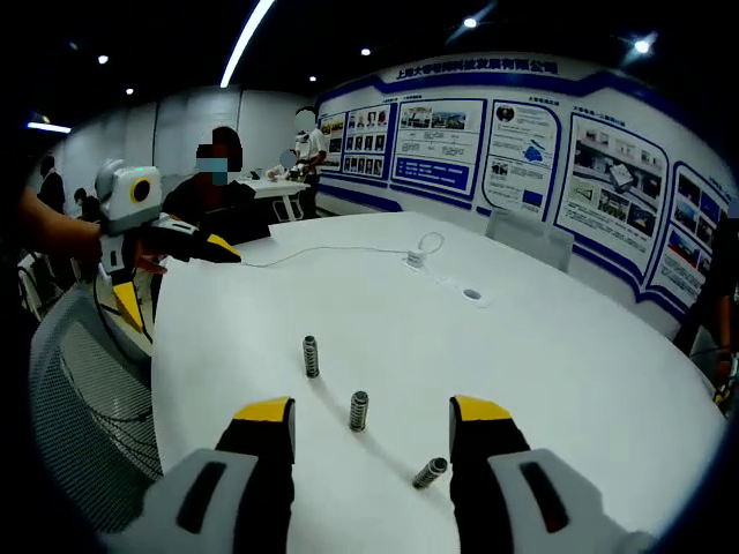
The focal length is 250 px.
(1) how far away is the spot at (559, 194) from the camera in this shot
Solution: 1445 mm.
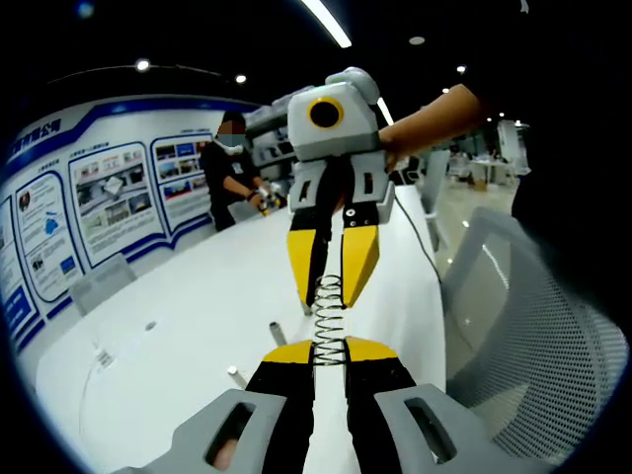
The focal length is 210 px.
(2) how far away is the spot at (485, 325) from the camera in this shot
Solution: 201 mm.
